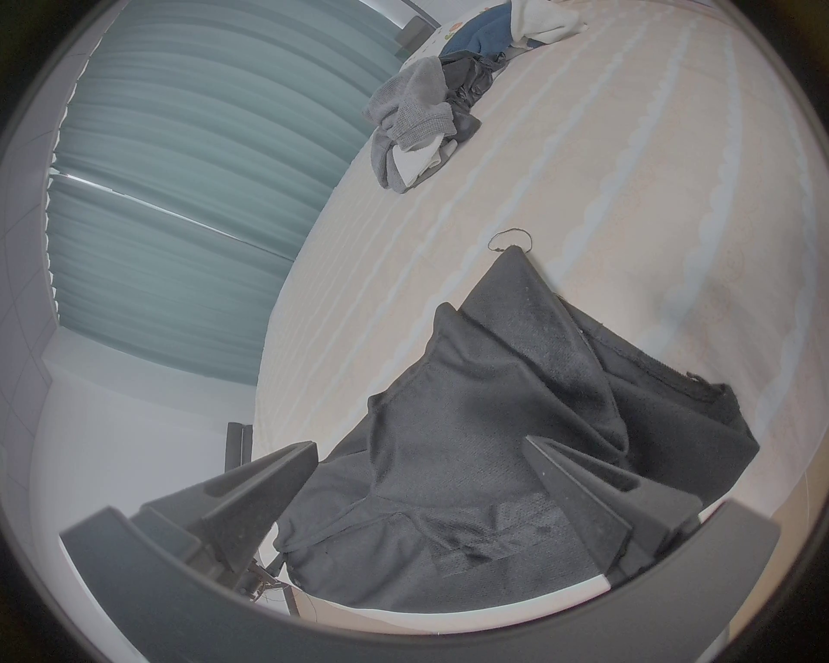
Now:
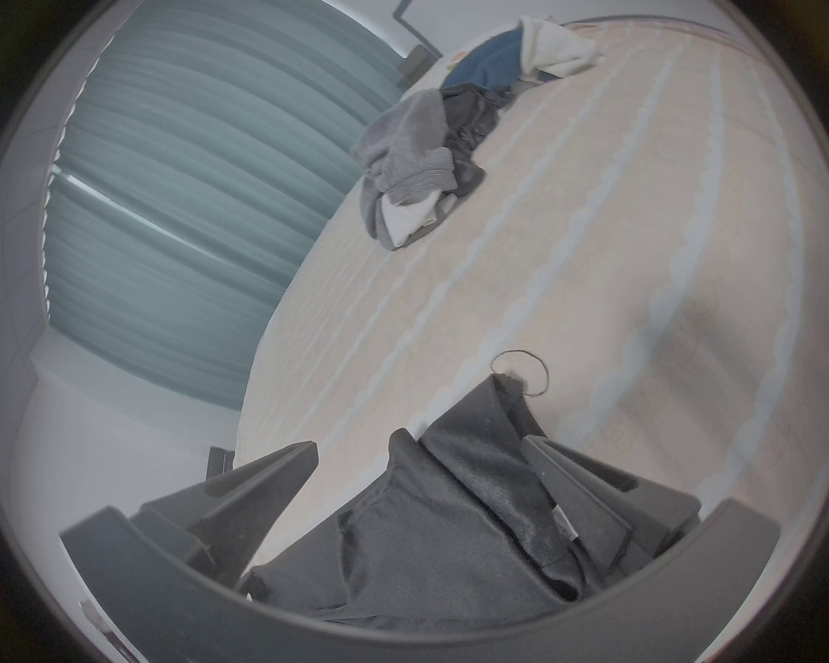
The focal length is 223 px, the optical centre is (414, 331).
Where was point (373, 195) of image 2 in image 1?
[384, 147]
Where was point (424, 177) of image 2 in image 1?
[429, 125]
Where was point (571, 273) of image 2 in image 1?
[544, 176]
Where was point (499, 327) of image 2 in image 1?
[493, 220]
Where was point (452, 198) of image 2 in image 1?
[453, 144]
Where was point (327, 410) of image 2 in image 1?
[350, 330]
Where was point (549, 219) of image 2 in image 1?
[529, 146]
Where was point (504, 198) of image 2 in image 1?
[495, 138]
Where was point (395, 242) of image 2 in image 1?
[406, 183]
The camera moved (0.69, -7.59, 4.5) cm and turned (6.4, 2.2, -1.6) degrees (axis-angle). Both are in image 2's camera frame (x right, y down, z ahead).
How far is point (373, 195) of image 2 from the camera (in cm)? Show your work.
Same point in image 1: (384, 147)
Lens distortion: too large to triangulate
Depth ≈ 31.6 cm
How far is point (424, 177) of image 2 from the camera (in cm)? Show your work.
Same point in image 1: (429, 125)
Lens distortion: too large to triangulate
Depth ≈ 20.9 cm
